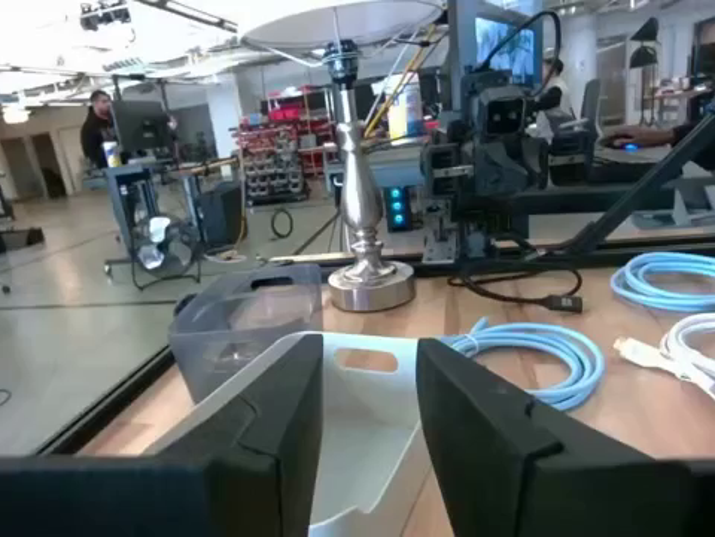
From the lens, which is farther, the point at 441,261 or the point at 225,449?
the point at 441,261

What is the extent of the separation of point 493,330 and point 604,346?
0.266 ft

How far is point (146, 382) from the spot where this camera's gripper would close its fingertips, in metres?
0.377

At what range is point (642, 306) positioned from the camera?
42.4cm

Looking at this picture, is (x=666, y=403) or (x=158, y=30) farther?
(x=158, y=30)

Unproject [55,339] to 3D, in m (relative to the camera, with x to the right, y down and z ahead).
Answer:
(-1.579, 0.370, 2.407)

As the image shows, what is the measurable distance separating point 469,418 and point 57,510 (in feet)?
0.188

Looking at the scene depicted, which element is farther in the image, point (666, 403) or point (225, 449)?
point (666, 403)

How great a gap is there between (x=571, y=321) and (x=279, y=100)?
12.519ft

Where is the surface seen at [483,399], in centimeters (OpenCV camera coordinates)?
(1.9, 2.0, 7.6)

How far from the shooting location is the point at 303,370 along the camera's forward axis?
0.085m

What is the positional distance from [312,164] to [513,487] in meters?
4.090

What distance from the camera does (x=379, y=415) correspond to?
0.339 meters

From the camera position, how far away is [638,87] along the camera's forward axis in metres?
3.346

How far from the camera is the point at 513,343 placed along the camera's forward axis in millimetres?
388

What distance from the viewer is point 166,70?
12.852ft

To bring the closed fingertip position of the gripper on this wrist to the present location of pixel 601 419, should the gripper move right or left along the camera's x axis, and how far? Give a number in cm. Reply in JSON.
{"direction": "right", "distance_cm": 14.8}

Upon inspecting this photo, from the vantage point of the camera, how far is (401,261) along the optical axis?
609 mm

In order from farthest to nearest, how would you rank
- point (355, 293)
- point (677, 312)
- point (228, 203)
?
point (228, 203), point (355, 293), point (677, 312)

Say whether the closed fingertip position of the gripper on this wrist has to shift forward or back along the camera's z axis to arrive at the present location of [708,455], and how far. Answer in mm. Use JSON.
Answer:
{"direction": "forward", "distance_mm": 161}

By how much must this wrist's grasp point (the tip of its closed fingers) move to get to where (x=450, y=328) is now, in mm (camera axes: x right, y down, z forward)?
(77, 32, 316)

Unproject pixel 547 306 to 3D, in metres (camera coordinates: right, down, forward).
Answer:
(0.169, 0.034, 0.442)

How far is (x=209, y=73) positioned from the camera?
12.976ft

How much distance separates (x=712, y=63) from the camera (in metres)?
3.297

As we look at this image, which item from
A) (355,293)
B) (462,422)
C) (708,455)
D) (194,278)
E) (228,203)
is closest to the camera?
(462,422)

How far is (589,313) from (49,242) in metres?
4.551

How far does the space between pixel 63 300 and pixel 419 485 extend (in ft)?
10.493
